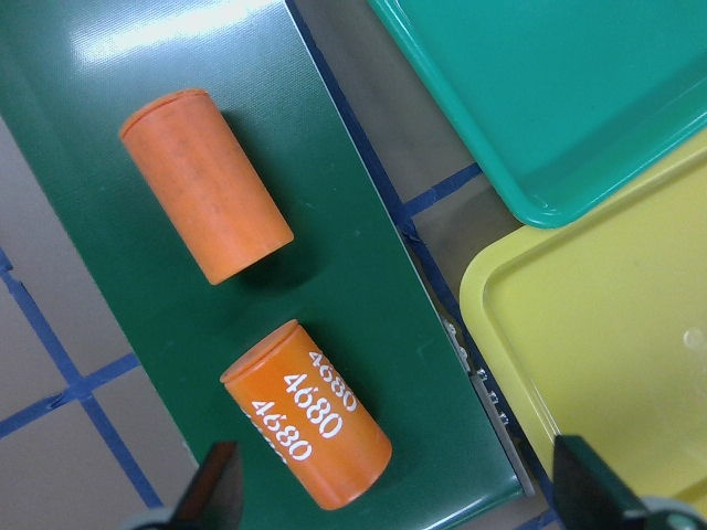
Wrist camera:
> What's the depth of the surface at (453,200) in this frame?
That's 13.2in.
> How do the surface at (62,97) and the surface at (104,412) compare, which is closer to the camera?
The surface at (62,97) is closer to the camera.
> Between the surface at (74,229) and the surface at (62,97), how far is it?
My estimate is 2.5in.
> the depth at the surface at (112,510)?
It's roughly 13.5in from the lens.
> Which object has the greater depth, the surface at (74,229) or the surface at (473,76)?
It's the surface at (473,76).
